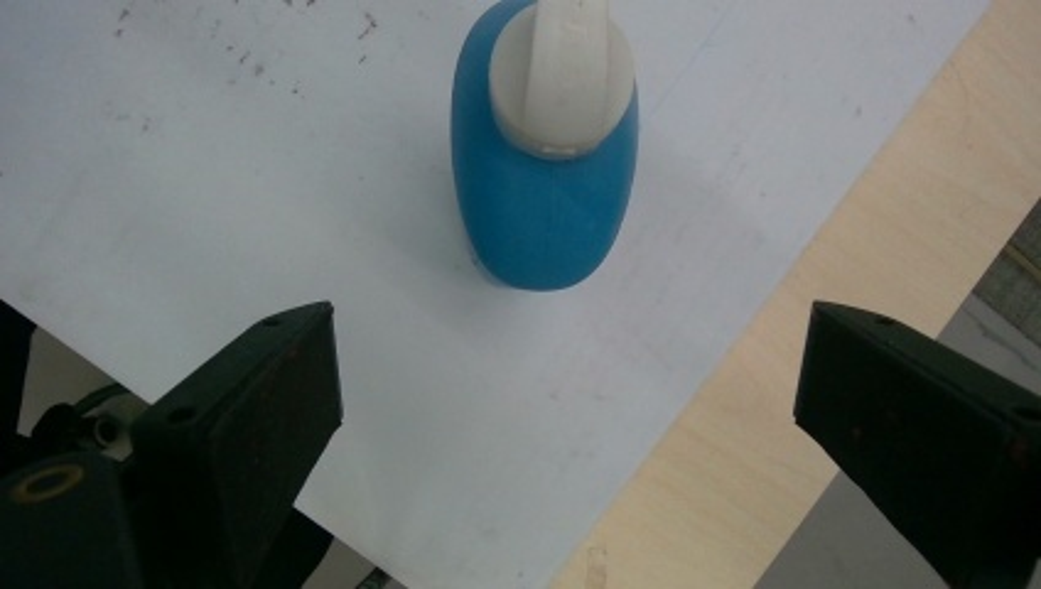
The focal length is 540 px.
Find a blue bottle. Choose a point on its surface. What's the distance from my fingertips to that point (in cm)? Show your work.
Where the fingertips would meet: at (562, 324), depth ≈ 11.2 cm
Blue bottle: at (543, 92), depth ≈ 11.2 cm
Ahead = object depth - fingertip depth = 11.2 - 11.2 = 0.0 cm
Right of the fingertips ≈ -0.4 cm
Down from the fingertips ≈ -4.9 cm
Total distance = sqrt(ahead^2 + right^2 + down^2) = sqrt(0.0^2 + (-0.4)^2 + (-4.9)^2) = 4.9 cm
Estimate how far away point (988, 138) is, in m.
0.34
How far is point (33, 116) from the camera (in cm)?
28.7
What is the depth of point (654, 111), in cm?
31.2
